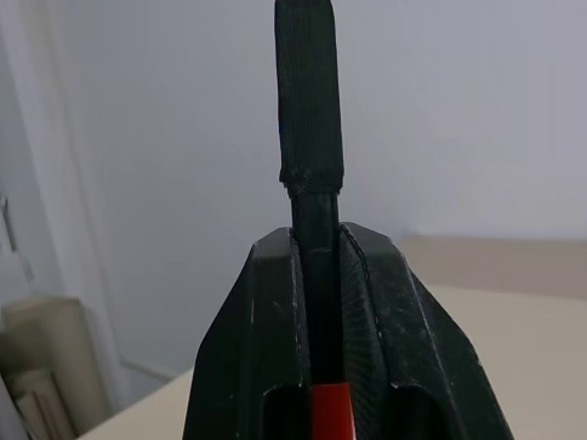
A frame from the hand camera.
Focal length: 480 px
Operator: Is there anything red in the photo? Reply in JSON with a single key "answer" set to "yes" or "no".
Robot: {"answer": "yes"}
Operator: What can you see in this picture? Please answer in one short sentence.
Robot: I can see black gripper fingers, a long black ribbed object between them, a small red piece, a pale surface, a plain wall and some beige items at the left.
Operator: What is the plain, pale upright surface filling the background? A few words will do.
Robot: A wall
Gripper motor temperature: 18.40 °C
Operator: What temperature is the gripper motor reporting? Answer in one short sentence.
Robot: The gripper motor is reporting 18.40 °C.
Operator: How distant is the point at pixel x=307, y=87 from pixel x=459, y=375, in centimetres? Reply in plain English.
Robot: 5.9cm
